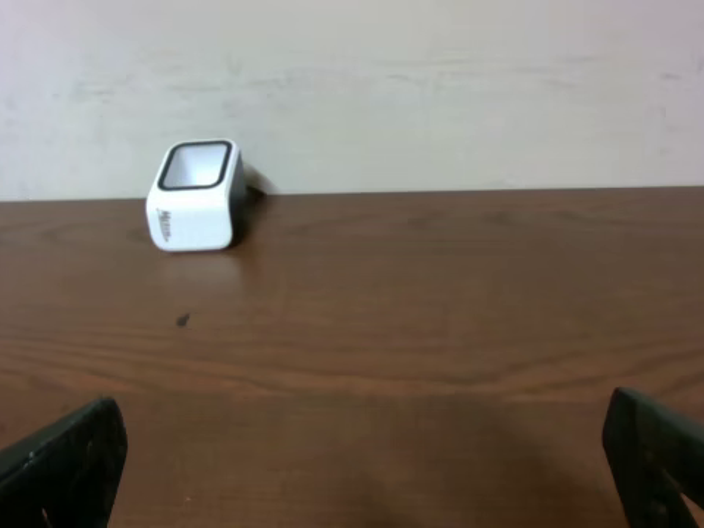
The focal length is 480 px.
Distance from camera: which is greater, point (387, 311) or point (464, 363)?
point (387, 311)
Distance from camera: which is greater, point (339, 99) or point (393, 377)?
point (339, 99)
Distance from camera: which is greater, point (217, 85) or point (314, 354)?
point (217, 85)
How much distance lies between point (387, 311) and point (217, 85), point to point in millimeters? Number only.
357
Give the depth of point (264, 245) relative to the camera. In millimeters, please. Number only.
513
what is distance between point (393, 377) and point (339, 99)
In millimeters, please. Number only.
358
